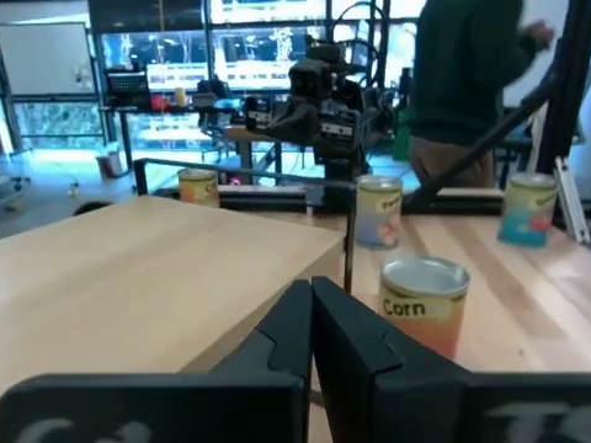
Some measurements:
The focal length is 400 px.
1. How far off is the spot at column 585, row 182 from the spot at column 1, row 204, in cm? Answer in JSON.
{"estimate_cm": 574.2}
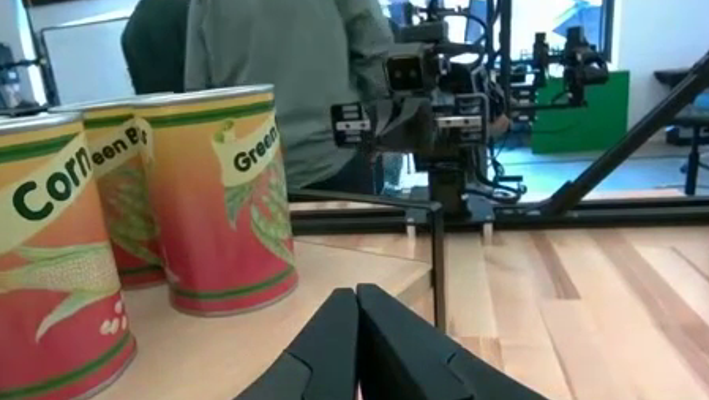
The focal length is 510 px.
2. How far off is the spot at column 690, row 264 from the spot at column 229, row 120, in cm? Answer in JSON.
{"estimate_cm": 58.4}
